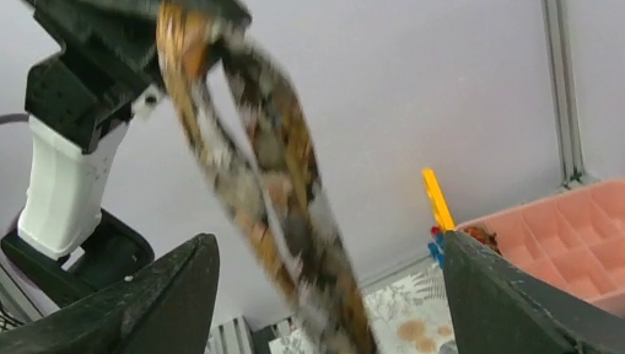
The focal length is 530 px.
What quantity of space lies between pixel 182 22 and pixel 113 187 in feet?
2.330

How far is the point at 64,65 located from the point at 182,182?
0.533 meters

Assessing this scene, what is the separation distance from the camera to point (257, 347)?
3.103ft

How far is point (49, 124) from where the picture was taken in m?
0.396

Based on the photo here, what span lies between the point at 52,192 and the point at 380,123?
0.582m

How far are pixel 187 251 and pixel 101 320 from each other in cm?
4.0

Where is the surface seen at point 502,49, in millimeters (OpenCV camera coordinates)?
(337, -225, 925)

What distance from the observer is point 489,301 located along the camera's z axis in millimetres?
103

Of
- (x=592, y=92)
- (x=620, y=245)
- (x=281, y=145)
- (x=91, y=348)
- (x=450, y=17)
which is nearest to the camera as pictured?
(x=91, y=348)

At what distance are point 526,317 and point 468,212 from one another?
3.328 feet

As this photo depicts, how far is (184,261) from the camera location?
0.117 m

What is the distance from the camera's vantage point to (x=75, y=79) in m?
0.355

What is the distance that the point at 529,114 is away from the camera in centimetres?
100.0

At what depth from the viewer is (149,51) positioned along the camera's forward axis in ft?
0.825

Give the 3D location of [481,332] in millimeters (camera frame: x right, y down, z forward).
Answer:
(35, 32, 109)

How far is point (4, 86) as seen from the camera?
74.2 centimetres

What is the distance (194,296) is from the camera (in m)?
0.122

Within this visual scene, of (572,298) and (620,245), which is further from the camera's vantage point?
(620,245)

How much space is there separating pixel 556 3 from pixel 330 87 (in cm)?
42.3

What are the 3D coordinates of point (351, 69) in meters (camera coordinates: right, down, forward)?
(0.065, -0.176, 0.871)

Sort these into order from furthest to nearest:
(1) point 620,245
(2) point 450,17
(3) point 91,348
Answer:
1. (2) point 450,17
2. (1) point 620,245
3. (3) point 91,348

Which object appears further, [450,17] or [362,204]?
[362,204]
